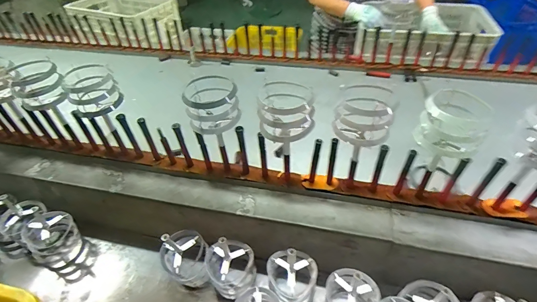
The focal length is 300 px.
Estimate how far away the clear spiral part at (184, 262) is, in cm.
75.5
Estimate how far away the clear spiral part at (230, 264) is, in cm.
75.5
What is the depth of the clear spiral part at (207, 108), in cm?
64.6
